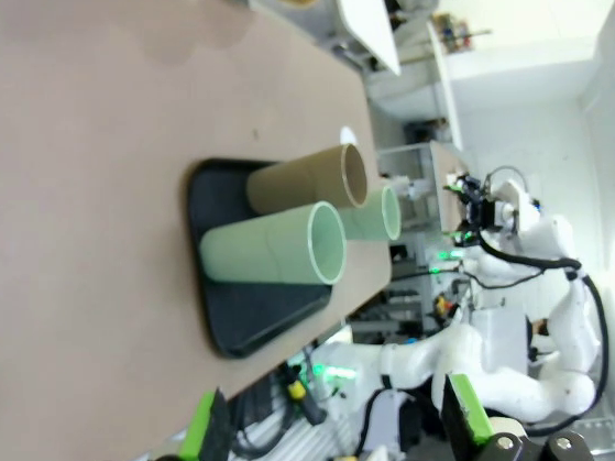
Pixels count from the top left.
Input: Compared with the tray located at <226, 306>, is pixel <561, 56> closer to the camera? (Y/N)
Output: N.
